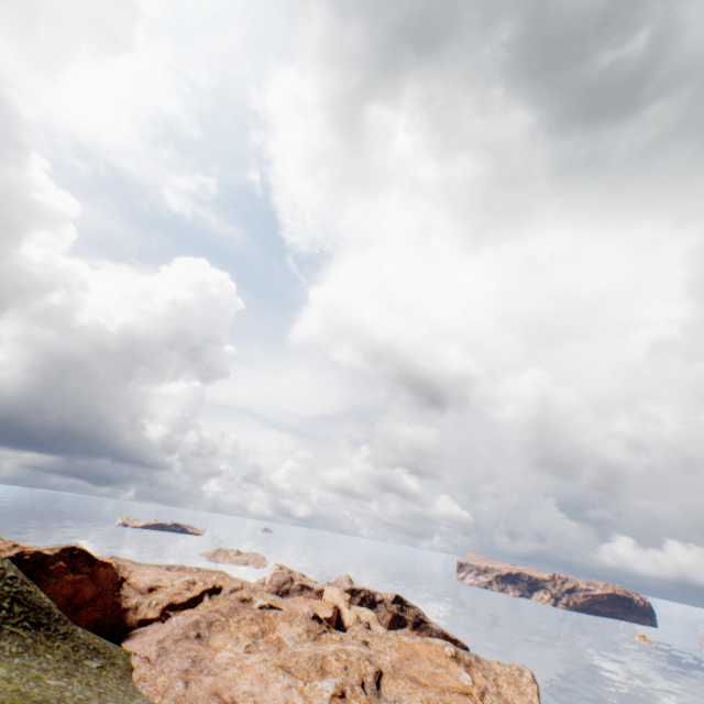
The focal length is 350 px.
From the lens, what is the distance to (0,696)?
58.0 feet

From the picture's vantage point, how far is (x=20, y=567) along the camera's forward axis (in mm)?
36719

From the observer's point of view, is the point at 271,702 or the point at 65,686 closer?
the point at 65,686

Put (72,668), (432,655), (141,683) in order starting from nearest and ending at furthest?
(72,668)
(141,683)
(432,655)

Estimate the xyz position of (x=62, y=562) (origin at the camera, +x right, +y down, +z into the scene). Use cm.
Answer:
(-3404, 2474, 4134)

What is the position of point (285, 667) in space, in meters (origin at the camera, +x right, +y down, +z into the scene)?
(-7.29, 34.53, 38.56)

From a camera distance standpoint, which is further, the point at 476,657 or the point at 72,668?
the point at 476,657

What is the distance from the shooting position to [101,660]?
98.1 feet

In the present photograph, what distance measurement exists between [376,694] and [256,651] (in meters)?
15.5

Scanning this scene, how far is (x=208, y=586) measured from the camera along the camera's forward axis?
64062mm

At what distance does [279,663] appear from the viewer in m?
39.2

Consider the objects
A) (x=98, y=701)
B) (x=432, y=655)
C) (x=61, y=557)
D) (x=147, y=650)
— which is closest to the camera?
(x=98, y=701)

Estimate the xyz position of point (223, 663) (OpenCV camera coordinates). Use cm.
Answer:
(-1256, 3056, 3450)

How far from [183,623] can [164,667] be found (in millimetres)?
14922

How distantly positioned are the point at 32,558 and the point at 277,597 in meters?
53.8

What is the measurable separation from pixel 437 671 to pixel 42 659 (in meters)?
41.8

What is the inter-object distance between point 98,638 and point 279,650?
20.7 metres

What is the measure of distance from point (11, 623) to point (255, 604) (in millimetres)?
39947

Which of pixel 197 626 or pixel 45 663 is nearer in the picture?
pixel 45 663

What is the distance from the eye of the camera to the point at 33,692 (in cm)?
1956

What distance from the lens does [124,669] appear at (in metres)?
30.6

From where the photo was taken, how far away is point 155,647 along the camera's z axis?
115 ft

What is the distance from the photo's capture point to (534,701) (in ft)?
171
